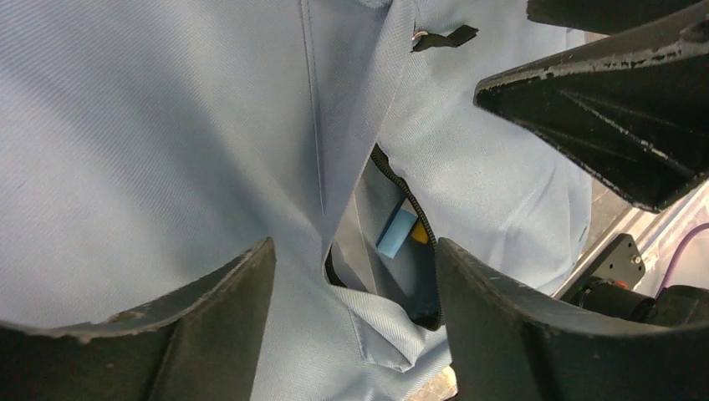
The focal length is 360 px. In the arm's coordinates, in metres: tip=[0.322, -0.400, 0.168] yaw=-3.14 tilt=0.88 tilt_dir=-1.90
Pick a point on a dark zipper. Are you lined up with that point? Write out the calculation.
Dark zipper: pixel (431, 323)
Going straight down, the gripper lands at: (322, 230)
Error right in the image ≈ 0.059 m
Error up in the image ≈ -0.054 m
Image right, in the arm's axes = (cos(yaw), sin(yaw)) = (cos(-3.14), sin(-3.14)) = (-1.000, -0.002)
Image up, in the arm's axes = (-sin(yaw), cos(yaw)) = (0.002, -1.000)
Move = error right × image right + error up × image up = 0.059 × (-1.000, -0.002) + (-0.054) × (0.002, -1.000) = (-0.059, 0.054) m
Target = tip + move = (0.322, -0.400) + (-0.059, 0.054) = (0.263, -0.346) m
Distance to move = √((-0.059)² + 0.054²) = 0.080 m
Lined up (within 0.02 m)? 0.080 ≥ 0.02, so no
